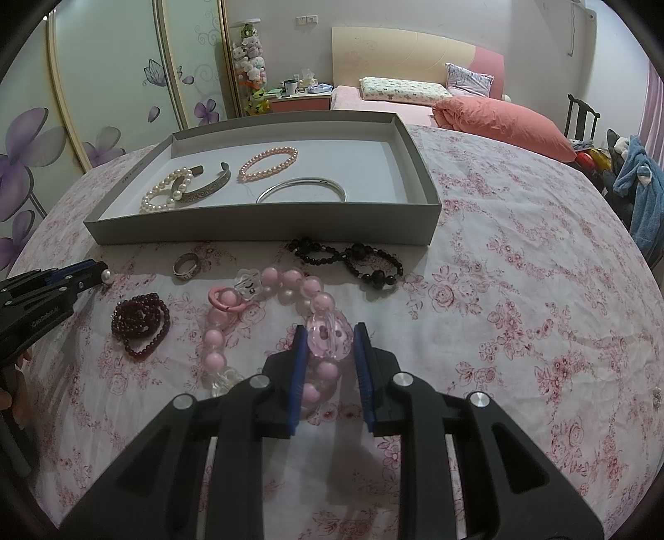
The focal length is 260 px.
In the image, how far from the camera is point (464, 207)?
0.640 ft

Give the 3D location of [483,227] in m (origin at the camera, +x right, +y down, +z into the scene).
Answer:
(0.124, -0.036, 0.179)

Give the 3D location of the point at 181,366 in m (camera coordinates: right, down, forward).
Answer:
(-0.083, 0.053, 0.117)

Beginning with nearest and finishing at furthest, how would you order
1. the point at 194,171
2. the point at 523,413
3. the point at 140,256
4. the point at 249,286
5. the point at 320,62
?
the point at 523,413
the point at 249,286
the point at 140,256
the point at 194,171
the point at 320,62

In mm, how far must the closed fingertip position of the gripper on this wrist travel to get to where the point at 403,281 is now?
56

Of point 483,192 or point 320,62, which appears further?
point 320,62

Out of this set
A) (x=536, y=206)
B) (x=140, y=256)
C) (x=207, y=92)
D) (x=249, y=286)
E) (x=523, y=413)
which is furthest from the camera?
(x=207, y=92)

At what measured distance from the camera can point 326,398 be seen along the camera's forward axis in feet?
0.354

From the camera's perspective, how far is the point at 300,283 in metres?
0.144

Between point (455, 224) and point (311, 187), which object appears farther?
point (311, 187)

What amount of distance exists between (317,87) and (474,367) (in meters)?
2.088

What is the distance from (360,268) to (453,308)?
2.42 inches

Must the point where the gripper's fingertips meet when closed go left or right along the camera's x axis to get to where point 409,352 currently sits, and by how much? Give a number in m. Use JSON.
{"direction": "right", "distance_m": 0.039}

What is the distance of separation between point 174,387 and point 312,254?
0.118 m

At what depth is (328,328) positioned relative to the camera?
12.3 cm

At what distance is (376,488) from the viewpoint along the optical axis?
3.11 inches

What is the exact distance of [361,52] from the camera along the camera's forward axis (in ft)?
4.659

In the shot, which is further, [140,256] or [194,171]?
[194,171]

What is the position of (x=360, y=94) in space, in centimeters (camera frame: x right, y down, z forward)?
(21.1, -124.9, 148.6)

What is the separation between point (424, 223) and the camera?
150 mm

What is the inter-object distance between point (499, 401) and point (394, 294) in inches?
3.42

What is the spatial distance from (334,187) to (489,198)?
0.150m

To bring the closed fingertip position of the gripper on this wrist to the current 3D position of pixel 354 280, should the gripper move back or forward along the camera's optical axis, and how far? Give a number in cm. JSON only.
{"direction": "forward", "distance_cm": 2.2}

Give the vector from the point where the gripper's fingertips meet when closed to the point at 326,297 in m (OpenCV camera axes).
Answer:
(-0.003, -0.023, 0.007)

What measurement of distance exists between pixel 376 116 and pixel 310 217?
0.211 m

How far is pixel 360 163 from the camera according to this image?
0.239 metres

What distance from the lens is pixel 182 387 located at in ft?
0.358
